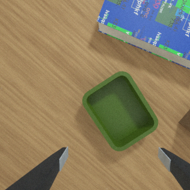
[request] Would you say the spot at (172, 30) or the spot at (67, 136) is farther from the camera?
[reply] The spot at (67, 136)
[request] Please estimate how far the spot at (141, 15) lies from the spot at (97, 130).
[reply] About 0.194 m
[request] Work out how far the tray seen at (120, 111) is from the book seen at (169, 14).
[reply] About 0.164 m
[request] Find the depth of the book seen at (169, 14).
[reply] About 0.180 m
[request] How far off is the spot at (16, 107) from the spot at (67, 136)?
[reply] About 0.102 m
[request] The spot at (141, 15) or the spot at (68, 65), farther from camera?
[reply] The spot at (68, 65)
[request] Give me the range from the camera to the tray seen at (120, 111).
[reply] About 0.218 m
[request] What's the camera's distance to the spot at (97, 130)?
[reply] About 0.226 m
